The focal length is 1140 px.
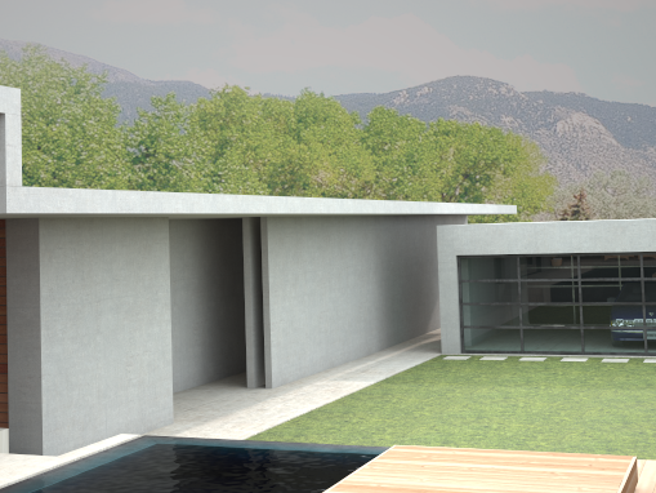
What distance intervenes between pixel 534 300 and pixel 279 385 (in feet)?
22.6

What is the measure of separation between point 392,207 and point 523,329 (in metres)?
4.71

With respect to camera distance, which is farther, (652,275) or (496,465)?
(652,275)

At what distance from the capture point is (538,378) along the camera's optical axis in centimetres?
2081

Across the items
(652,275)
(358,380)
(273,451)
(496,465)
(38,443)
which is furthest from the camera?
(652,275)

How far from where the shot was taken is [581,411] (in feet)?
56.0

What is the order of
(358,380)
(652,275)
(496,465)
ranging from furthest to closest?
(652,275)
(358,380)
(496,465)

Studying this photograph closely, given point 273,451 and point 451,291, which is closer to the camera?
point 273,451

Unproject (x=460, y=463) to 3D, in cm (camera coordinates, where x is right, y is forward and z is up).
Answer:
(104, 925, -170)

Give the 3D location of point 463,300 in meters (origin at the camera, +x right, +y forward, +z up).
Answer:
(2.92, 25.12, -1.14)

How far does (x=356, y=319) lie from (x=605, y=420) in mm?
8902

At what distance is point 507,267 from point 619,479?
1631 cm

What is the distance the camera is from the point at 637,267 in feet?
78.3

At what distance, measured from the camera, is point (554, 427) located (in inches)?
618

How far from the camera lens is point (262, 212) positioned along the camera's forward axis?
52.3ft

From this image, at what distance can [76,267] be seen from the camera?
14.1m

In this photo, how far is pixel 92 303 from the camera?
14470 mm

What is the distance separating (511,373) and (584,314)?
3.42 metres

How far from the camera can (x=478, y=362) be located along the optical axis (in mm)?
23630

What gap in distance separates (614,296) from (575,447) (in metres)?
10.3

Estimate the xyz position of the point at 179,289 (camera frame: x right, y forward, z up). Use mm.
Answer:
(-2603, 19989, -753)

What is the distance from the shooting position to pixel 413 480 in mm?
8691
